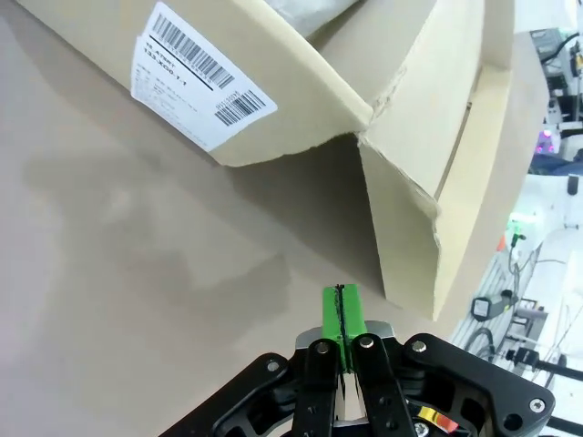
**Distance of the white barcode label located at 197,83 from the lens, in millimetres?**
101 mm.

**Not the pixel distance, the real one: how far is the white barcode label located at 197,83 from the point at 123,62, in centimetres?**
4.6 cm.

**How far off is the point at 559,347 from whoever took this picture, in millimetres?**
721 mm.

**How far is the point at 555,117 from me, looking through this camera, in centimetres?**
172.5 cm.

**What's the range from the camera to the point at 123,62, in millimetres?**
115 mm.

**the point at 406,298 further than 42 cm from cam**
No.

